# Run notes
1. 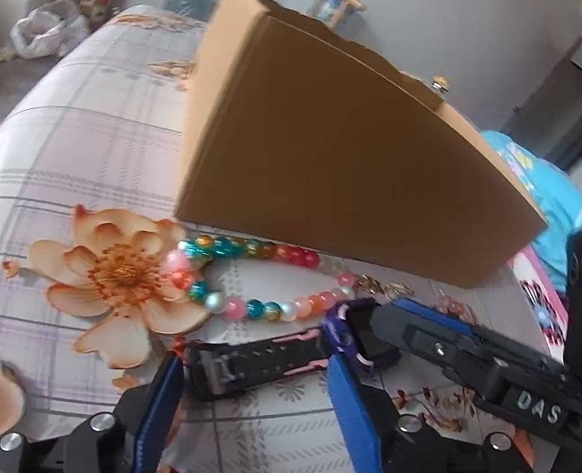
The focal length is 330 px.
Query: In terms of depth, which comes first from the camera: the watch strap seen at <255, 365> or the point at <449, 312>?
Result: watch strap seen at <255, 365>
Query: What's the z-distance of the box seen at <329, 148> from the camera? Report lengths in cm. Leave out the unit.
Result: 14.3
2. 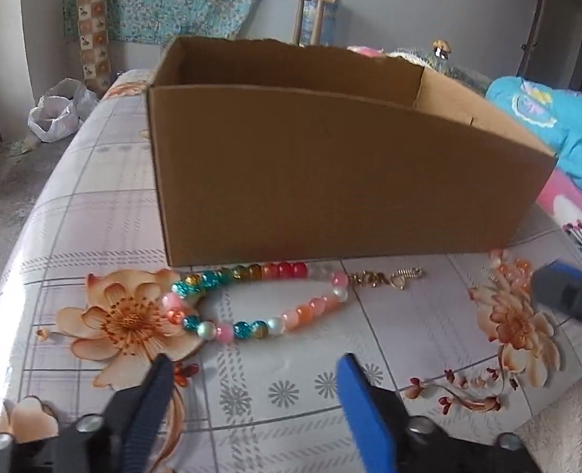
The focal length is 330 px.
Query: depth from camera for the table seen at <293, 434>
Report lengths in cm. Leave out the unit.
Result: 12.8
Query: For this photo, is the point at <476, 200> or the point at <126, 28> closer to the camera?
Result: point at <476, 200>
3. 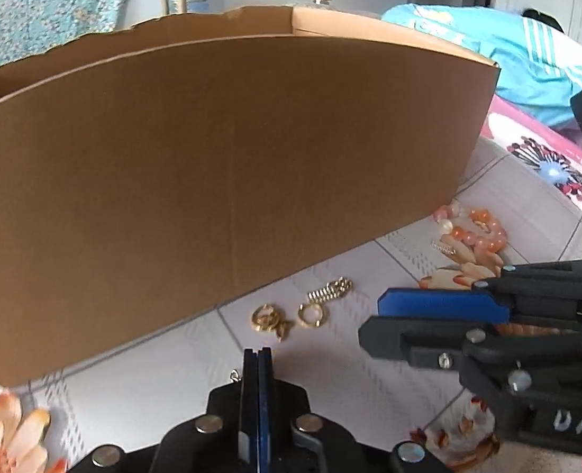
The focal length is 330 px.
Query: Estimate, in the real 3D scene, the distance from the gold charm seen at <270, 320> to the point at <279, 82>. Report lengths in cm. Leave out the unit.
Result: 9.6
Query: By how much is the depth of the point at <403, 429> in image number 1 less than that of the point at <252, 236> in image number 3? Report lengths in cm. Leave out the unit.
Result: 5.6
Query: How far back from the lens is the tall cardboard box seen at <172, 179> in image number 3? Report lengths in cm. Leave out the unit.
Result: 8.6
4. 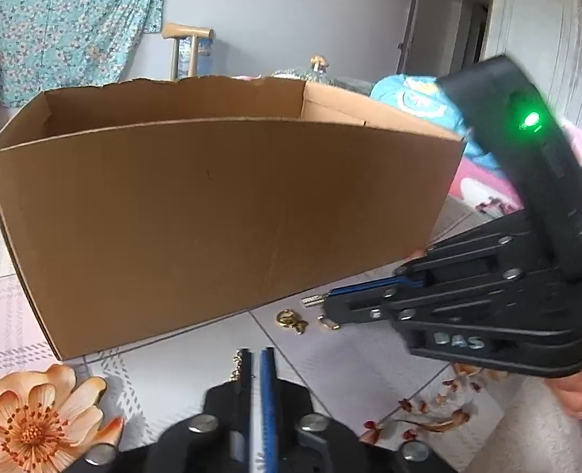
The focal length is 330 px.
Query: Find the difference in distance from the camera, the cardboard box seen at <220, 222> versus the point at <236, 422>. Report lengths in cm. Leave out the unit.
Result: 6.5
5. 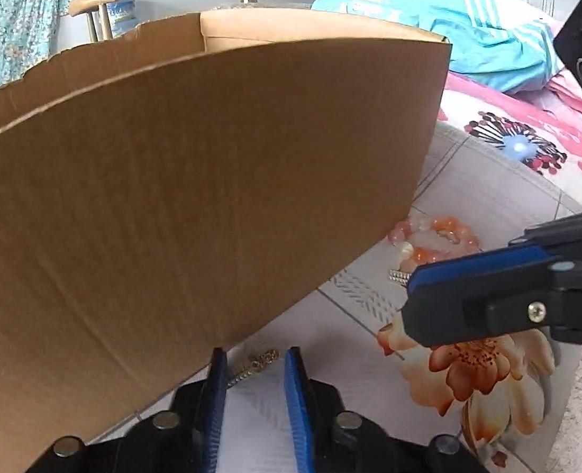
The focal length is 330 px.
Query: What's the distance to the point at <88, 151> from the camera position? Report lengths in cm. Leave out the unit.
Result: 4.5
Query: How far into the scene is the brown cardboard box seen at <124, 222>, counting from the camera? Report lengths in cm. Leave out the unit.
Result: 5.8
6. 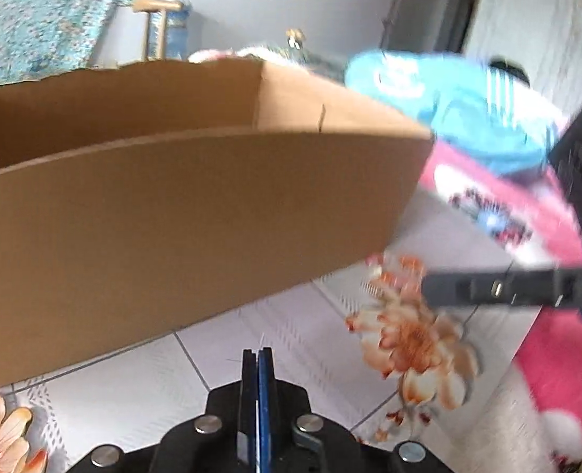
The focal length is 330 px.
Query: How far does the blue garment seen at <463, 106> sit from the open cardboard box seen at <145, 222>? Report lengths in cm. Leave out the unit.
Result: 71.2
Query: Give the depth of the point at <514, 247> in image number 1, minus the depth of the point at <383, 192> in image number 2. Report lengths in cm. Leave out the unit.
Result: 5.9
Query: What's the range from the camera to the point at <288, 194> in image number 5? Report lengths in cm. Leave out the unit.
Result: 9.3
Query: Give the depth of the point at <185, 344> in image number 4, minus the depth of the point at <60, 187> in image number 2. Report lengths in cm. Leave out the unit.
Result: -7.9
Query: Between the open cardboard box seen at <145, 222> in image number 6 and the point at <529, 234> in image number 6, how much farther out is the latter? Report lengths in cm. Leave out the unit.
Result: 22.3
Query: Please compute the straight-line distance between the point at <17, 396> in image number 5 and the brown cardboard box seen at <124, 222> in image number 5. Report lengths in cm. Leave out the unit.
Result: 5.7
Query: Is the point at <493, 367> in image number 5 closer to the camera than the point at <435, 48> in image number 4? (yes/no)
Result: yes
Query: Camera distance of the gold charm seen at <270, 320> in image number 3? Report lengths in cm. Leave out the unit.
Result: 13.7
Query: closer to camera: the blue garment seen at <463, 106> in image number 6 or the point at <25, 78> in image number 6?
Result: blue garment seen at <463, 106> in image number 6
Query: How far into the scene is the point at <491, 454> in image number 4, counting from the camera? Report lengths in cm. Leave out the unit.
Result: 12.2
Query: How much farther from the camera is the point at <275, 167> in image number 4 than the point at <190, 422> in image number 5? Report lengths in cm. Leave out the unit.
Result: 6.7
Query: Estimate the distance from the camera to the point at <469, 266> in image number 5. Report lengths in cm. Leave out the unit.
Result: 8.1
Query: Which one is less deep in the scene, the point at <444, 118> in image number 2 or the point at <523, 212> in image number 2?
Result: point at <444, 118> in image number 2
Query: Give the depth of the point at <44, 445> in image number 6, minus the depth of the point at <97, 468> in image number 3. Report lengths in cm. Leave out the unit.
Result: 4.3
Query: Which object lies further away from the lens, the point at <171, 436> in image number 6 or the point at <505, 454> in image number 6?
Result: point at <505, 454> in image number 6
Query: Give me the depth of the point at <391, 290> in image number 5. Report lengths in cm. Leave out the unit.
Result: 15.1
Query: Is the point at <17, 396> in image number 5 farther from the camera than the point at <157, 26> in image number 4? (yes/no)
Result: no
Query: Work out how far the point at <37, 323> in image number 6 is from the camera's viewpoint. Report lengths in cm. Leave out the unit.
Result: 10.0
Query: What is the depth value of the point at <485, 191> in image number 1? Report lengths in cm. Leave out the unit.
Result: 17.8
